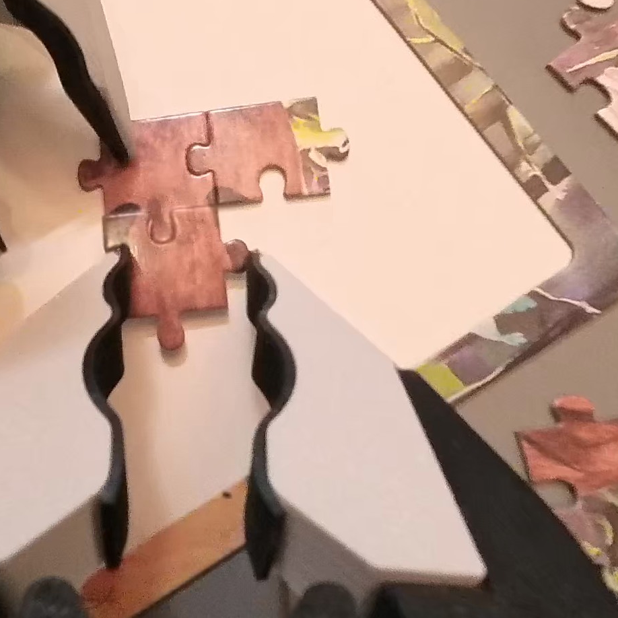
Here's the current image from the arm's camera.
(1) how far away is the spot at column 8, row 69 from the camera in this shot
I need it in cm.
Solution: Roughly 15.7 centimeters from the viewpoint.
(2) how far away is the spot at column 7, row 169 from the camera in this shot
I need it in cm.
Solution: Roughly 15.2 centimeters from the viewpoint.
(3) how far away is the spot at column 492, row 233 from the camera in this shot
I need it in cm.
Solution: Roughly 17.2 centimeters from the viewpoint.
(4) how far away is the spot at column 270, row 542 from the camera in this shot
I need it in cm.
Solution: Roughly 7.6 centimeters from the viewpoint.
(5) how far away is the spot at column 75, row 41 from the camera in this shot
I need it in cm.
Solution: Roughly 12.6 centimeters from the viewpoint.
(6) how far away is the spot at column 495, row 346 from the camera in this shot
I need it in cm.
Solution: Roughly 16.6 centimeters from the viewpoint.
